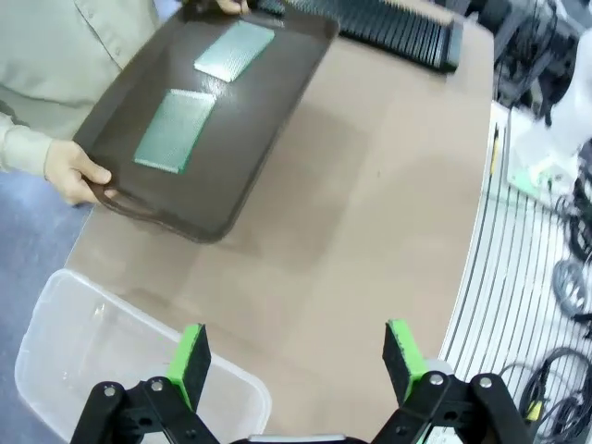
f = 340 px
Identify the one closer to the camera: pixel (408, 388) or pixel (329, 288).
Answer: pixel (408, 388)
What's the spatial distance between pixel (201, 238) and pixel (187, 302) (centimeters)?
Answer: ~14.2 cm
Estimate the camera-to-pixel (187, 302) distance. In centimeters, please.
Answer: ~45.4 cm
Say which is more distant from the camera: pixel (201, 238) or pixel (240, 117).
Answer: pixel (240, 117)
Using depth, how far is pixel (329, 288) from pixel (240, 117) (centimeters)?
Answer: ~26.5 cm
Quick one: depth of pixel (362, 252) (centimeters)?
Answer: ~48.8 cm
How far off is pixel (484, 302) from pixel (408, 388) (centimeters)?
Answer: ~62.1 cm
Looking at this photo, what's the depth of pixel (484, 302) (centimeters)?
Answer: ~60.5 cm
